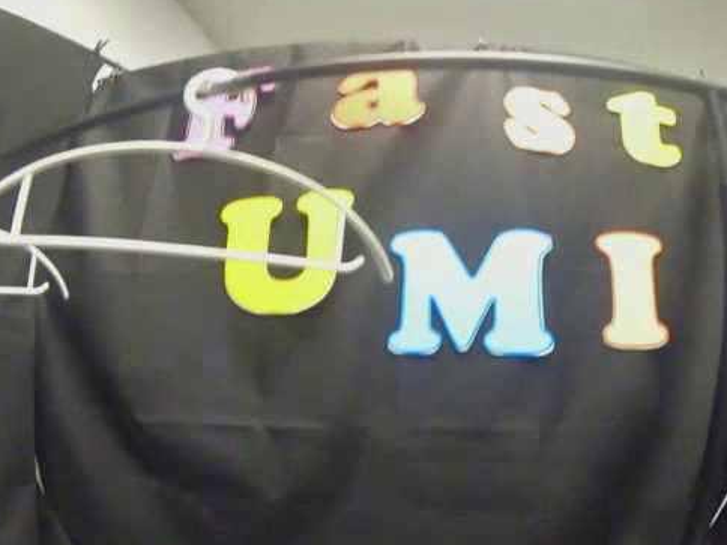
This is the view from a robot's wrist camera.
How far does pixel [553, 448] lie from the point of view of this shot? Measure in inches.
Pixel [553, 448] sits about 34 inches away.
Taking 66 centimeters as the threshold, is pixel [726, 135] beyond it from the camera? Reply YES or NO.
YES
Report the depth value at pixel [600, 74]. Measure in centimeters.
Roughly 31 centimeters.
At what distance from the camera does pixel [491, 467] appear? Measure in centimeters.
I'd say 86 centimeters.
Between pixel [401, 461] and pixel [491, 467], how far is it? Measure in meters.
roughly 0.19 meters
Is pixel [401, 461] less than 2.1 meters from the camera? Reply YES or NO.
YES
